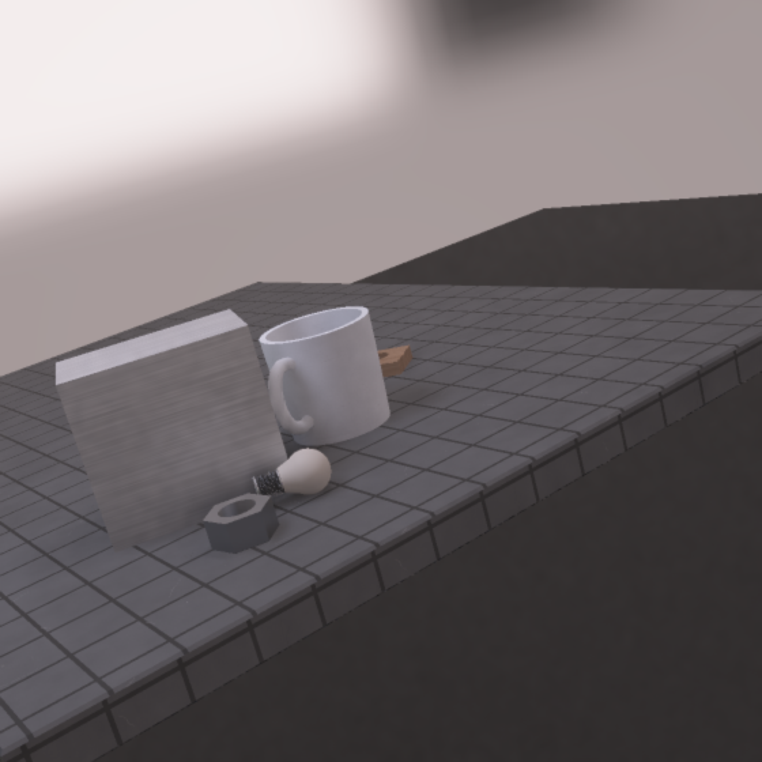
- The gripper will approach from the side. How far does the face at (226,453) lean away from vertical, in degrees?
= 0
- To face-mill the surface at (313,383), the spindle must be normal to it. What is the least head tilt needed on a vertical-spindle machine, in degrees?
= 87
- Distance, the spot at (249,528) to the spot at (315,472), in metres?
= 0.07
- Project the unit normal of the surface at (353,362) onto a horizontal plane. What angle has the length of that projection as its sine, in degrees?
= 87
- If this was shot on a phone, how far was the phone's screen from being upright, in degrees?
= 16
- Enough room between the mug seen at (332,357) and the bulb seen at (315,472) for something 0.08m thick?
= nope
